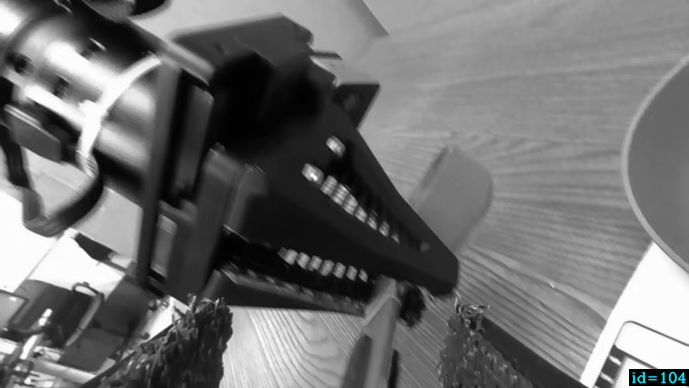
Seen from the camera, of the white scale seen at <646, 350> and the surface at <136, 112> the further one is the white scale seen at <646, 350>.
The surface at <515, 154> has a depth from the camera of 34.4 cm.
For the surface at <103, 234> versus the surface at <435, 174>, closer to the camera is the surface at <435, 174>.
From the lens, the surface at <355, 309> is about 12.2 cm away.
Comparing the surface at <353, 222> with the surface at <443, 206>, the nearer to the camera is the surface at <353, 222>.
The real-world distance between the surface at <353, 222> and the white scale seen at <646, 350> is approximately 19.0 cm.
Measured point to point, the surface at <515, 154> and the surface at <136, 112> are 33.6 cm apart.
